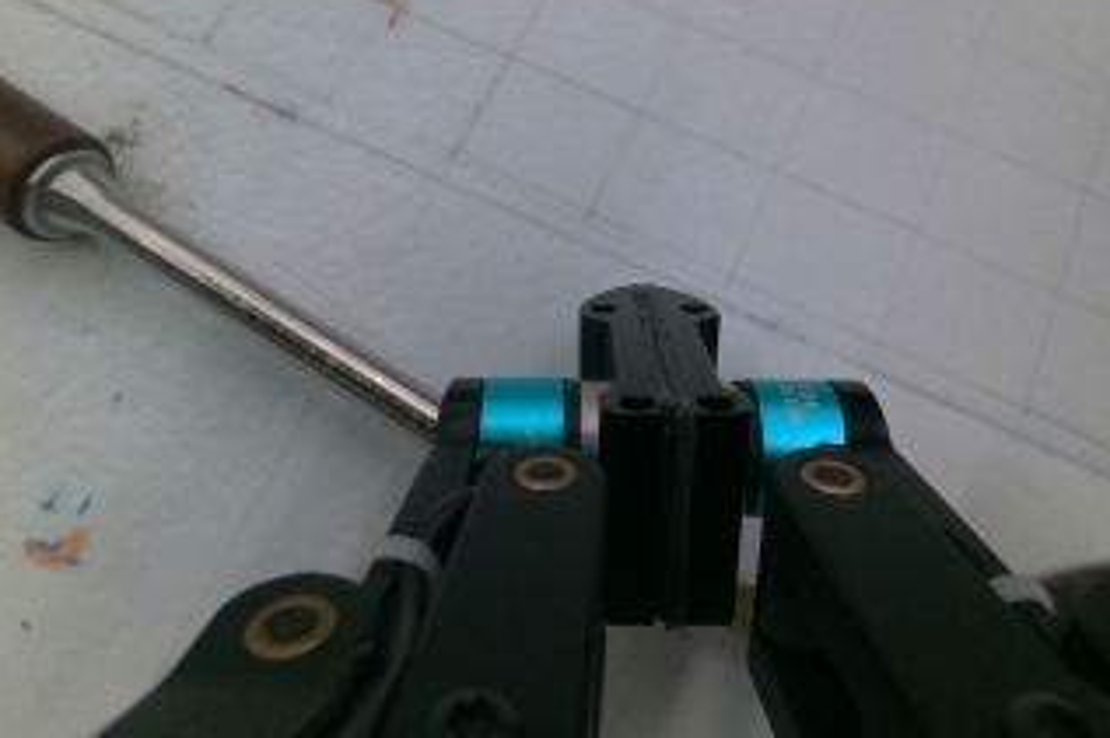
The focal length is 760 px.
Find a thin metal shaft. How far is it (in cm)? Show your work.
Pixel: (68, 204)
Opposite edges: (39, 179), (416, 381)
Size in the image = sqrt((416 - 39)**2 + (381 - 179)**2) = 428 px
True size ~ 6.2 cm
Depth = focal length * true size / size in the image = 760 * 6.2 / 428 = 11.0 cm
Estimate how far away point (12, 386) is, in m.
0.11
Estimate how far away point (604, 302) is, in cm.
9.4
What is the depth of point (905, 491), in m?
0.07
